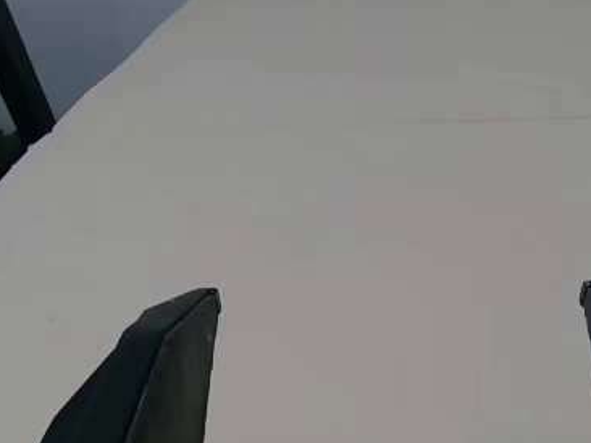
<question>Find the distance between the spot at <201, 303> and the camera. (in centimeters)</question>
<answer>Looks like 11.6 centimeters.</answer>
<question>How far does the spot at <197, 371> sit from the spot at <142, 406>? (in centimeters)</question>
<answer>approx 2.5 centimeters</answer>
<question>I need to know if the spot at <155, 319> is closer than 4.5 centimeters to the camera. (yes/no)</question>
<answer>No</answer>
